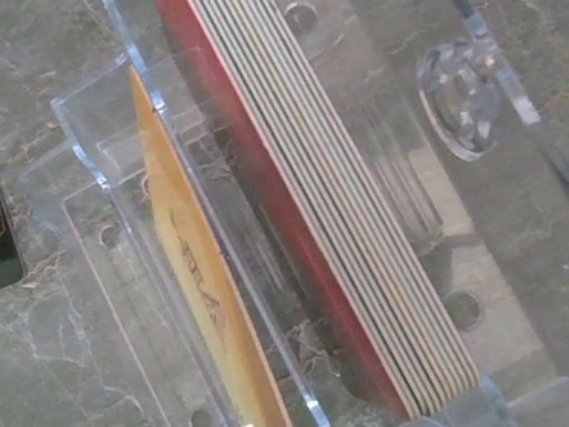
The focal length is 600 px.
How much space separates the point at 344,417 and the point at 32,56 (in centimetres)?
15.0

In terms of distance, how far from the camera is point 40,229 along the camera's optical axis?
7.47 inches

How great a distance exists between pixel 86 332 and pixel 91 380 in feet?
0.048

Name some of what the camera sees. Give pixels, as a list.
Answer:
- orange credit card (203, 297)
- clear box (539, 191)

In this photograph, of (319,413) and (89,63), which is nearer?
(319,413)

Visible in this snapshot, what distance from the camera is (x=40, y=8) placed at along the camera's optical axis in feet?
0.654

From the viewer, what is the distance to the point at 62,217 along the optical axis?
0.621ft

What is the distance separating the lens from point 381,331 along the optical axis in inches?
2.96

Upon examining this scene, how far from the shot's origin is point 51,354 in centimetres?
18.4

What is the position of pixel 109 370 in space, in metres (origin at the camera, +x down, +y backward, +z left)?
(0.048, -0.181, 0.053)

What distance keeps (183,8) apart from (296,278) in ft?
0.325

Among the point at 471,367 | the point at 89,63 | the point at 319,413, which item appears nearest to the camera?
the point at 471,367

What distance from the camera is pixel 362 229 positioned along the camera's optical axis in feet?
0.255

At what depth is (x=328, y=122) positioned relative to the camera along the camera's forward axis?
8.0cm

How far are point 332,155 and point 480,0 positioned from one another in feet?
0.413

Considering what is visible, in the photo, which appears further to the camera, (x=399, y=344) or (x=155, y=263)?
(x=155, y=263)

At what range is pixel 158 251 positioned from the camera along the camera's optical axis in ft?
0.602

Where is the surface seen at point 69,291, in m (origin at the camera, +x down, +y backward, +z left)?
(0.024, -0.186, 0.066)
